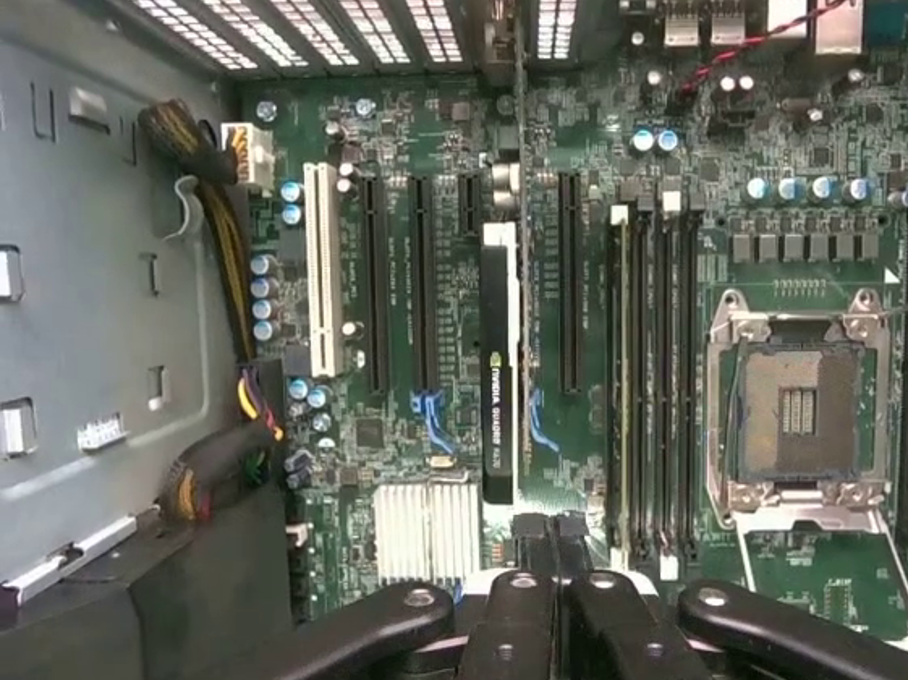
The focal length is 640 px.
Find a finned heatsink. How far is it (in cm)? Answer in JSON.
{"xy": [426, 530], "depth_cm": 27.3}
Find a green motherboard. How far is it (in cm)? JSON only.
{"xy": [389, 151], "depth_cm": 26.3}
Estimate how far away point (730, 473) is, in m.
0.268
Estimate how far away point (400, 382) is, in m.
0.271
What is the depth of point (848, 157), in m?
0.258
